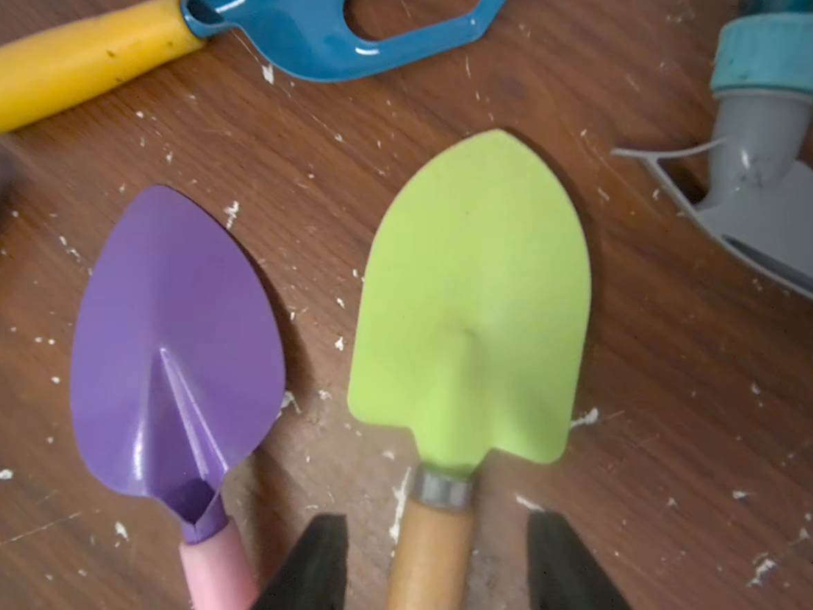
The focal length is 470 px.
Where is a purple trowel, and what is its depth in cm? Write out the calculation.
Position in the image: (174, 344)
Endpoints: (72, 410), (265, 435)
Apparent span = sqrt((265 - 72)^2 + (435 - 410)^2) = 195 px
Real span ≈ 7.1 cm
Depth = focal length * real span / apparent span = 470 * 7.1 / 195 = 17.1 cm
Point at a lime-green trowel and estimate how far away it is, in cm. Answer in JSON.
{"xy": [470, 302], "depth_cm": 16.4}
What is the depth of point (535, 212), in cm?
16.0
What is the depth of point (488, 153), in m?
0.164
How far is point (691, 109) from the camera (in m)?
0.155
